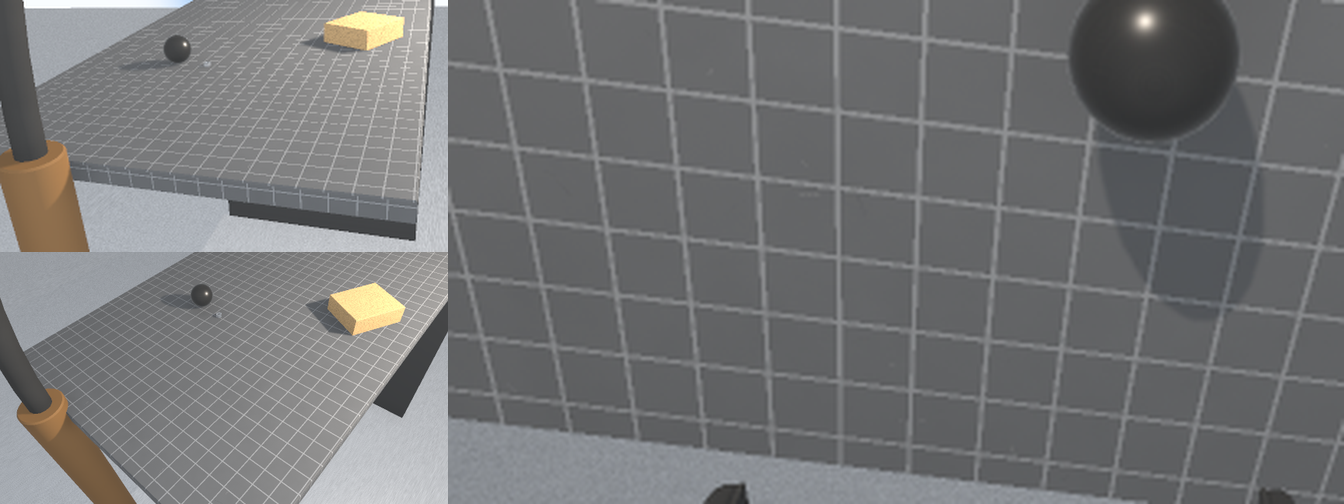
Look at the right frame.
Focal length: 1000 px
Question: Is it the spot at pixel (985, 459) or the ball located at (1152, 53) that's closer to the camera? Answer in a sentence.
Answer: In this photo, of the spot at pixel (985, 459) and the ball located at (1152, 53), the one closer to the camera is the ball located at (1152, 53).

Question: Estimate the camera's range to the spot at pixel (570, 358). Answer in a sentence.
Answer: Judging by eye, the spot at pixel (570, 358) is 47.5 cm from the camera.

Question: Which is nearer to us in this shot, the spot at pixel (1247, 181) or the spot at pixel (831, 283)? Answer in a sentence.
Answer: Comparing how far the spot at pixel (1247, 181) and the spot at pixel (831, 283) are from the camera, the nearer is the spot at pixel (1247, 181).

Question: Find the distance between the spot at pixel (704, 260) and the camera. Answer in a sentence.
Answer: From the lens, the spot at pixel (704, 260) is about 43.4 cm away.

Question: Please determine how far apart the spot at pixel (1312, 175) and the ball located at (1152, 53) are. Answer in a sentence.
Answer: The actual distance between the spot at pixel (1312, 175) and the ball located at (1152, 53) is close to 10.6 cm.

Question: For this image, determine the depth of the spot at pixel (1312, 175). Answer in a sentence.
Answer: The distance from the camera to the spot at pixel (1312, 175) is 36.1 cm.

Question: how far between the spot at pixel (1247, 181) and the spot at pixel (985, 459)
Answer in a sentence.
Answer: The distance separating the spot at pixel (1247, 181) and the spot at pixel (985, 459) is roughly 17.8 cm.

